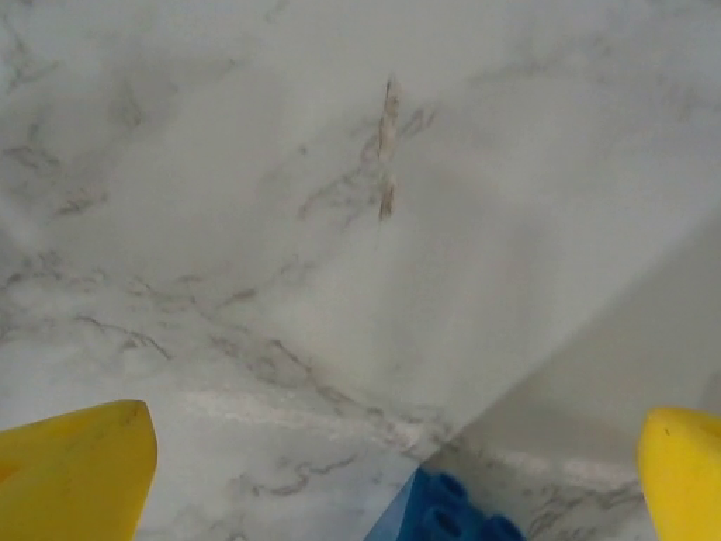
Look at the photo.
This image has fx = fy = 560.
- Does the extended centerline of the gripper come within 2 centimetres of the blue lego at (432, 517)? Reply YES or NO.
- NO
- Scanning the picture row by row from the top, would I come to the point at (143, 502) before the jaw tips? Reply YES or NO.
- NO
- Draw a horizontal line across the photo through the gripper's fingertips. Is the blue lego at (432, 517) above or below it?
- below
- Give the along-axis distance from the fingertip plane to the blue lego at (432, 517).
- 0.8 centimetres
